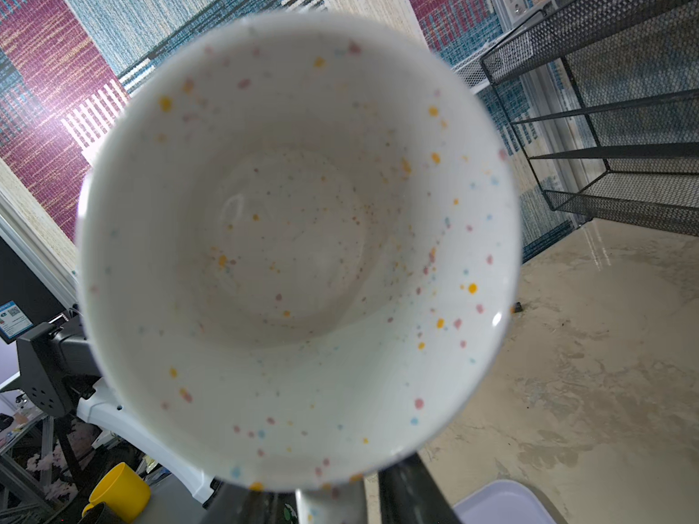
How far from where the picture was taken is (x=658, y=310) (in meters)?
0.43

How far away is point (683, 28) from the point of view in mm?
417

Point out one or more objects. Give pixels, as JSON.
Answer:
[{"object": "handle", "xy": [326, 508]}]

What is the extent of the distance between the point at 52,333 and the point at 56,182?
1.360 feet

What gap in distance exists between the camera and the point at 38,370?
31.5 centimetres

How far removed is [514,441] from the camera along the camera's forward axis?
39.4cm

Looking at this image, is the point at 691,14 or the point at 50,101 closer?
the point at 691,14

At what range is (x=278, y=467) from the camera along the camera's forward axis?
6.0cm

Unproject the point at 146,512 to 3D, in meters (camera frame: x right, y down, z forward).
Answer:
(-0.451, 0.518, 0.652)

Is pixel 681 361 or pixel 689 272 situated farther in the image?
pixel 689 272

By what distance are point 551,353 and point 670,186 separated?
0.32m

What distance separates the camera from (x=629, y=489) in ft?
1.01

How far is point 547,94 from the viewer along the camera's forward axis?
622mm

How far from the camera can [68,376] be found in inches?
12.99

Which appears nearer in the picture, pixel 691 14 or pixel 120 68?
pixel 691 14

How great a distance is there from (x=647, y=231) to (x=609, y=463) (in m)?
0.41

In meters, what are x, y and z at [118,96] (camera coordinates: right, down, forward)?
(-0.437, -0.293, 0.542)

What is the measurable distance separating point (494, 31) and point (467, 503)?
2.428ft
